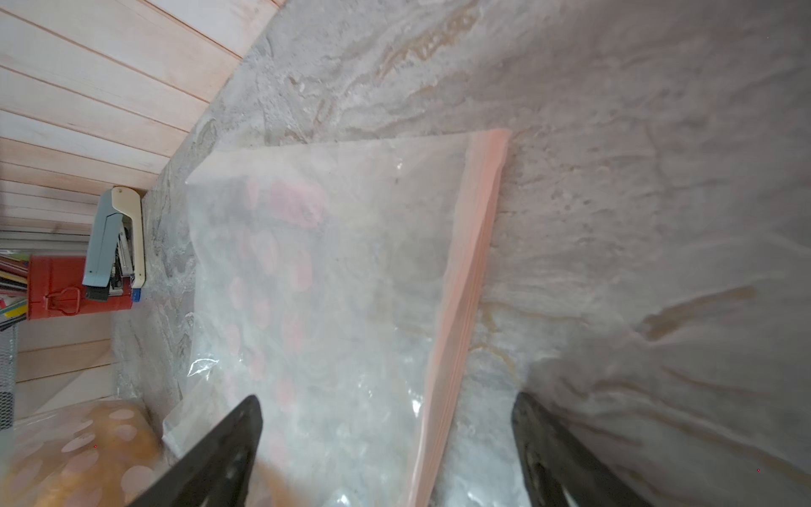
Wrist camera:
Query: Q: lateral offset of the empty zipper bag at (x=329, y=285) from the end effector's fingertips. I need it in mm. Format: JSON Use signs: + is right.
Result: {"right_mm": -36}
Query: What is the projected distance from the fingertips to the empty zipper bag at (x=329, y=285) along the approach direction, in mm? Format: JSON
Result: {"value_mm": 75}
